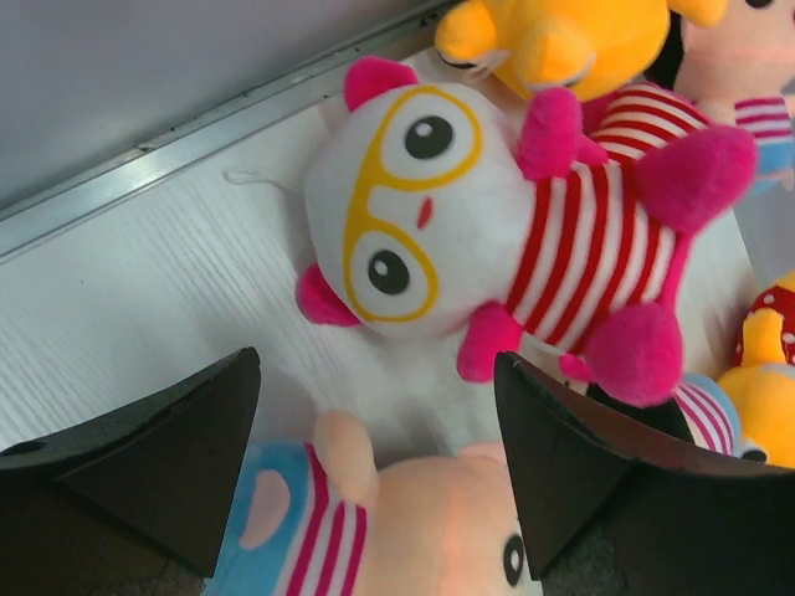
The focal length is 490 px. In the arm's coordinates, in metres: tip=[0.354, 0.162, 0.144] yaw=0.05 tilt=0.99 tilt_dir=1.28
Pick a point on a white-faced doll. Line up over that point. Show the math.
White-faced doll: pixel (422, 211)
Going straight down, the gripper lands at: (278, 338)
Error right in the picture ~ 0.034 m
Error up in the picture ~ 0.055 m
Picture right, in the arm's axes = (cos(yaw), sin(yaw)) = (cos(0.05), sin(0.05)) = (0.999, 0.050)
Picture up, in the arm's axes = (-sin(yaw), cos(yaw)) = (-0.050, 0.999)
Move = error right * picture right + error up * picture up = 0.034 * (0.999, 0.050) + 0.055 * (-0.050, 0.999) = (0.031, 0.057) m
Goal = tip + move = (0.354, 0.162) + (0.031, 0.057) = (0.385, 0.219) m
Length of the move = sqrt(0.031**2 + 0.057**2) = 0.065 m
Lined up before the move (within 0.02 m)? 0.065 >= 0.02, so no
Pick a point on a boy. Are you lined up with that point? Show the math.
Boy: pixel (422, 535)
Going straight down, the gripper lands at: (278, 338)
Error right in the picture ~ 0.043 m
Error up in the picture ~ -0.081 m
Picture right, in the arm's axes = (cos(yaw), sin(yaw)) = (cos(0.05), sin(0.05)) = (0.999, 0.050)
Picture up, in the arm's axes = (-sin(yaw), cos(yaw)) = (-0.050, 0.999)
Move = error right * picture right + error up * picture up = 0.043 * (0.999, 0.050) + (-0.081) * (-0.050, 0.999) = (0.047, -0.079) m
Goal = tip + move = (0.354, 0.162) + (0.047, -0.079) = (0.401, 0.083) m
Length of the move = sqrt(0.047**2 + (-0.079)**2) = 0.092 m
Lined up (within 0.02 m)? 0.092 >= 0.02, so no
